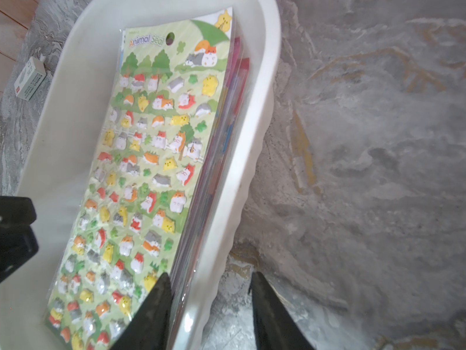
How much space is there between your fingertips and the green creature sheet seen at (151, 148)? 8.7 centimetres
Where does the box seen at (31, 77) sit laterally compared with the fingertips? 28.5 centimetres to the left
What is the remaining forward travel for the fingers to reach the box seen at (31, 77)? 26.4 centimetres
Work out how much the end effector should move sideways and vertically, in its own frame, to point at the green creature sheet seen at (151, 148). 4.4 centimetres to the left, 4.2 centimetres up
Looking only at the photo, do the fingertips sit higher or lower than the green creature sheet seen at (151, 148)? lower
